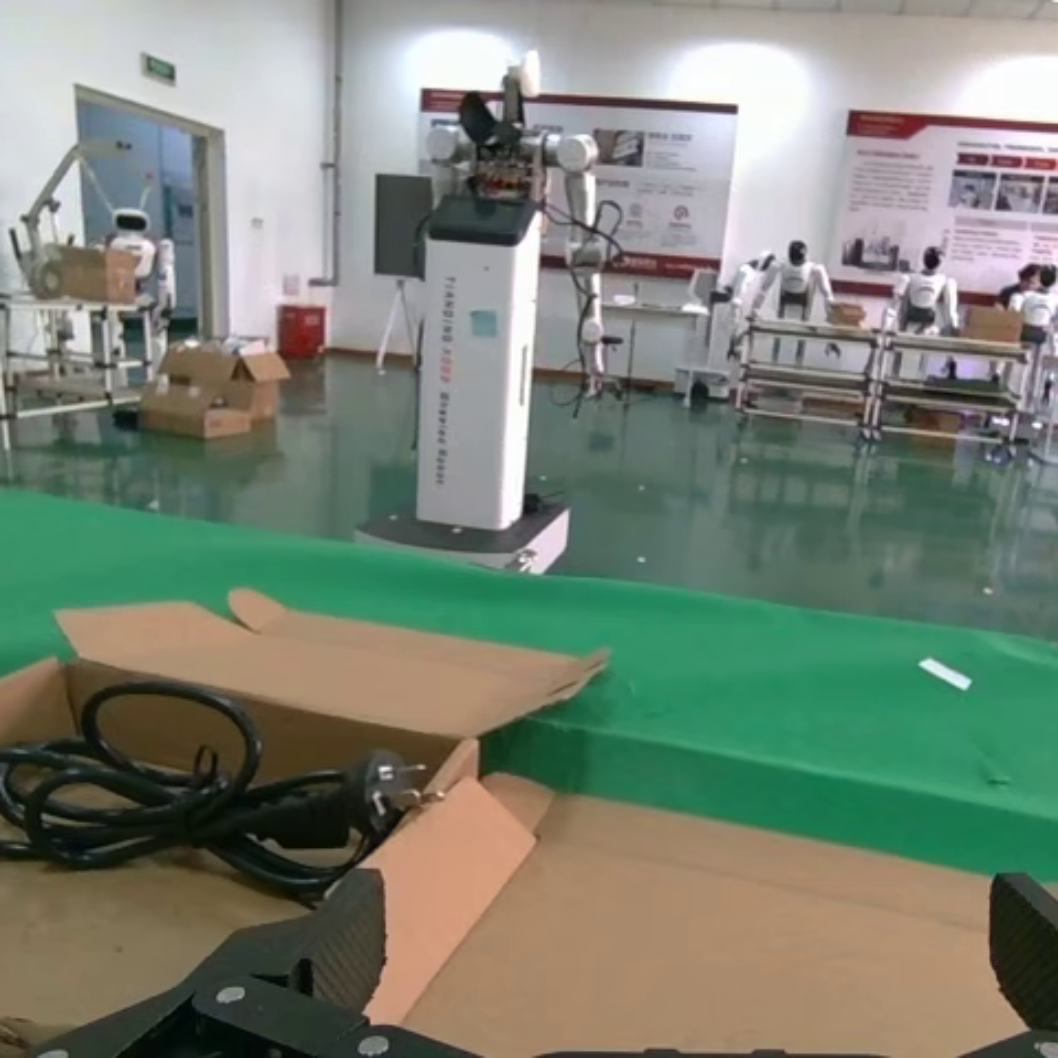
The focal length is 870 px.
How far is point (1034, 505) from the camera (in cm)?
454.8
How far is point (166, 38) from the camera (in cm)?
548.1
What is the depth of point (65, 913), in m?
0.364
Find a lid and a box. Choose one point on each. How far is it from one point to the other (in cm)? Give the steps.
Lid: pixel (380, 673), depth: about 56.5 cm
Box: pixel (986, 320), depth: about 563.2 cm
Offset across the image: about 295.1 cm
Depth offset = 563.2 - 56.5 = 506.7 cm
Distance = sqrt(offset across the image^2 + depth offset^2) = sqrt(295.1^2 + 506.7^2) = 586.4 cm
